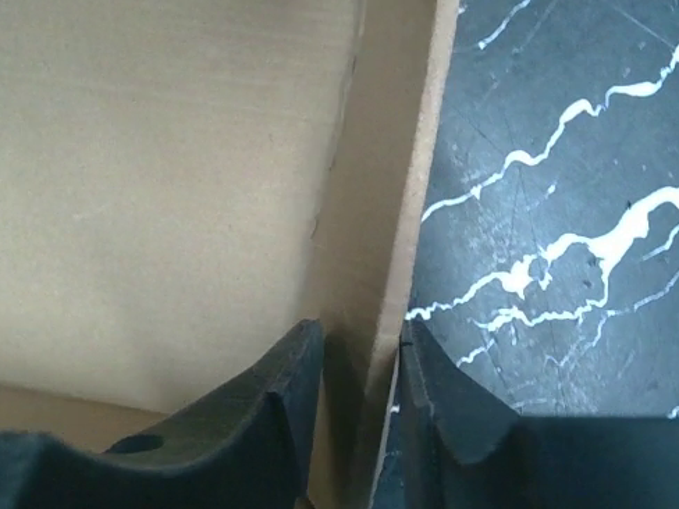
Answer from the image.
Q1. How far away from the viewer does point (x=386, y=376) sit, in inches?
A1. The depth is 5.1 in.

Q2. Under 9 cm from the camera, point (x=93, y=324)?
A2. No.

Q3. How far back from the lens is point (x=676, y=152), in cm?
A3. Estimated at 17.3 cm.

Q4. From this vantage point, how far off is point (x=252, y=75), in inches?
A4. I'd say 7.4 in.

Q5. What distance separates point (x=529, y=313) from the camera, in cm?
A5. That's 17.9 cm.

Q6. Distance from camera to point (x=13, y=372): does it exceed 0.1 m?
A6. Yes.

